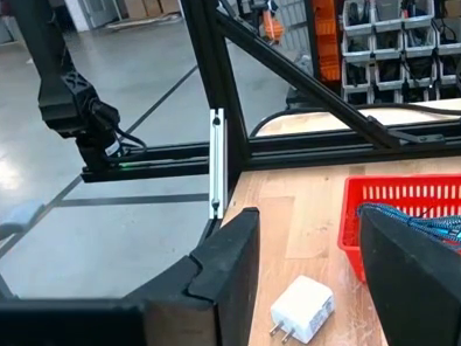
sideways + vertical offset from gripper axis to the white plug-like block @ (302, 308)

Move the gripper 1.5 centimetres right and 17.6 centimetres down.

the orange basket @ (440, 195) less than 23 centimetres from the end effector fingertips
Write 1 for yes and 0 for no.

0

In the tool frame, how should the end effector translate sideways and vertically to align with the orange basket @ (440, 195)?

The sideways and vertical offset from the gripper's axis to the orange basket @ (440, 195) is 16.9 centimetres right and 12.3 centimetres down.

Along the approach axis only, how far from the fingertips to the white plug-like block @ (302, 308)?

16.2 centimetres in the pointing direction.

